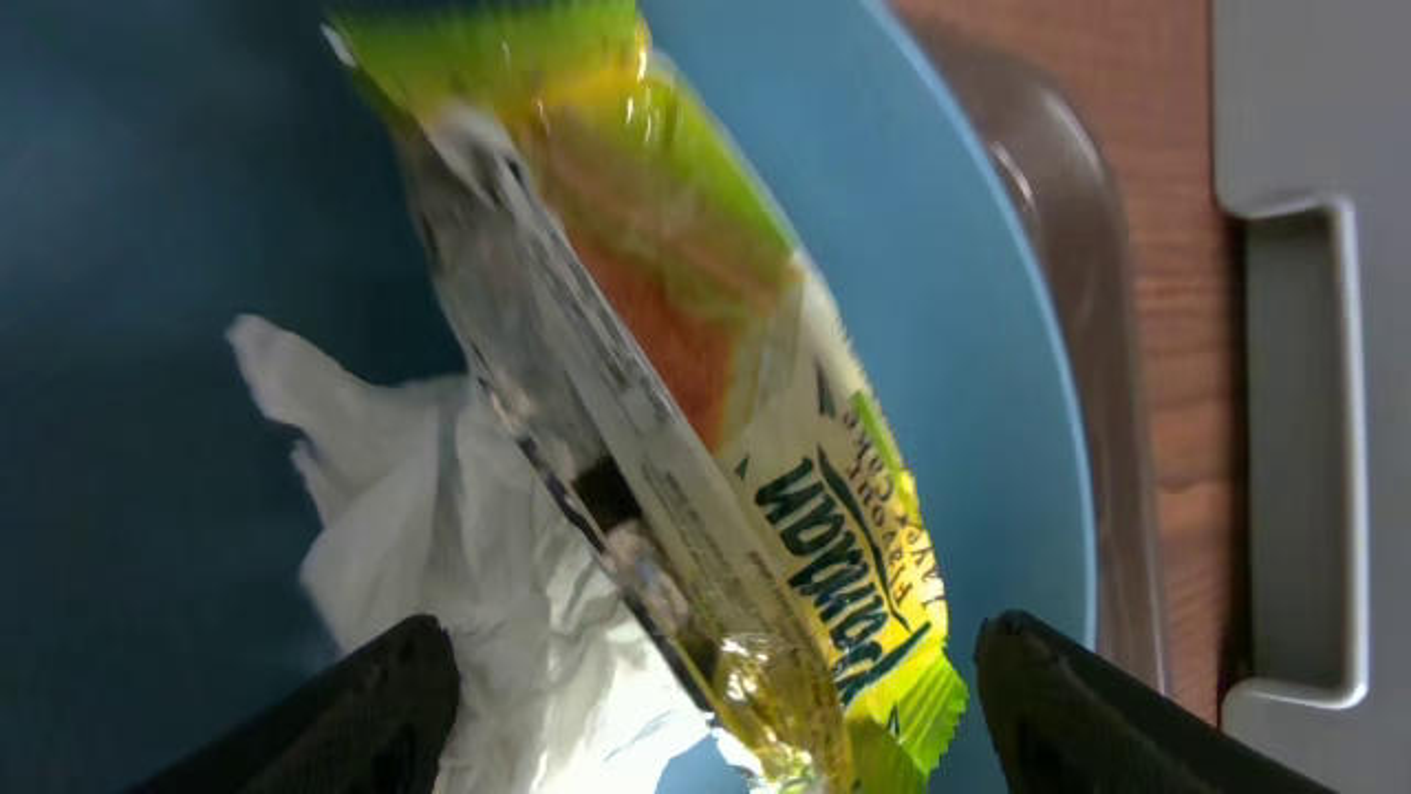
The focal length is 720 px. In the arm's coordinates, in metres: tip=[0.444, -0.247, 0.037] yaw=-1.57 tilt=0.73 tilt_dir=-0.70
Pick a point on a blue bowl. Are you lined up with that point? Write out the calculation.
Blue bowl: pixel (203, 208)
Spot straight below the gripper: (691, 644)
Gap right in the picture ~ -0.062 m
Gap up in the picture ~ 0.062 m
Picture right, in the arm's axes = (cos(yaw), sin(yaw)) = (cos(-1.57), sin(-1.57)) = (0.001, -1.000)
Picture up, in the arm's axes = (-sin(yaw), cos(yaw)) = (1.000, 0.001)
Move = gap right * picture right + gap up * picture up = -0.062 * (0.001, -1.000) + 0.062 * (1.000, 0.001) = (0.062, 0.062) m
Target = tip + move = (0.444, -0.247) + (0.062, 0.062) = (0.506, -0.185) m
Length of the move = sqrt(0.062**2 + 0.062**2) = 0.088 m
Lined up (within 0.02 m)? 0.088 >= 0.02, so no
